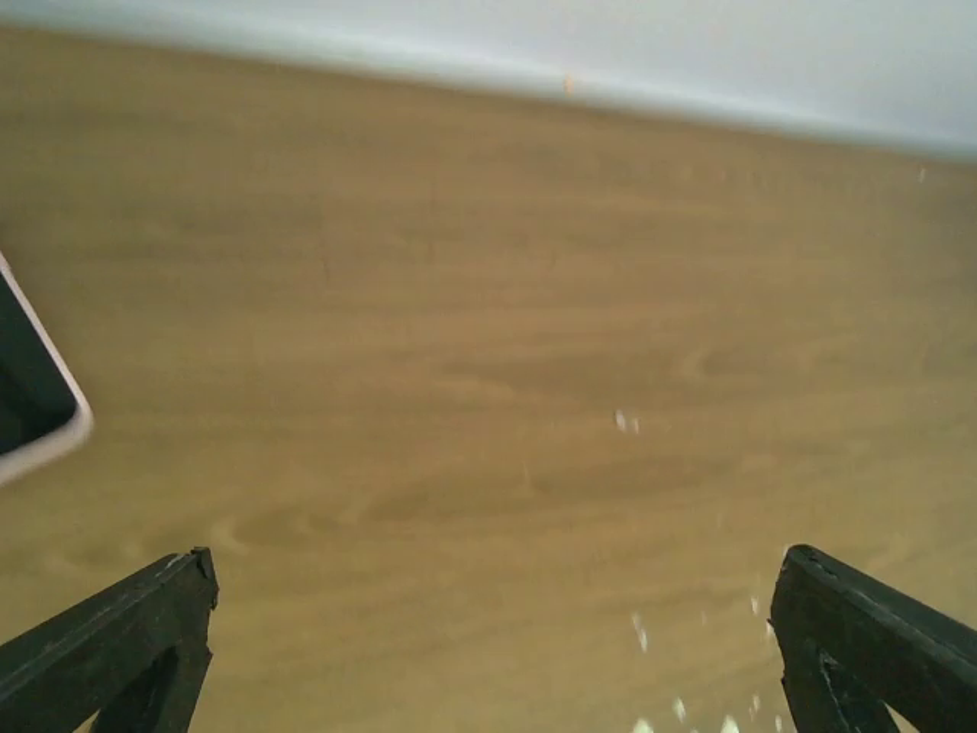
the phone sideways correction - Left by 187 mm.
